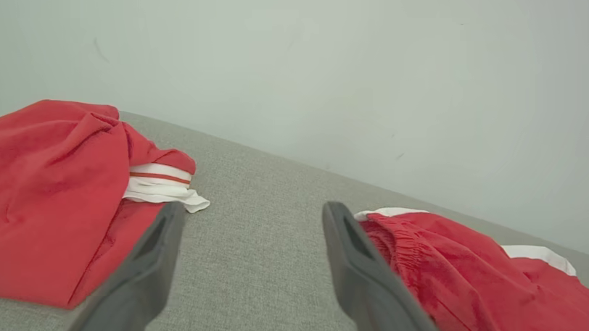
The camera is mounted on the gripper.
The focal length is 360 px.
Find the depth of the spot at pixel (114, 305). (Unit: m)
~0.064 metres
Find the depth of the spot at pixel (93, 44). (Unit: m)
~0.538 metres
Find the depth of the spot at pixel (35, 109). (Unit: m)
~0.256 metres
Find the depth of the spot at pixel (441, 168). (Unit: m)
~0.680 metres
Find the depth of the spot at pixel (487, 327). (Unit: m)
~0.255 metres
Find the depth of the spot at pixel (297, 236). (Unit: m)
~0.313 metres
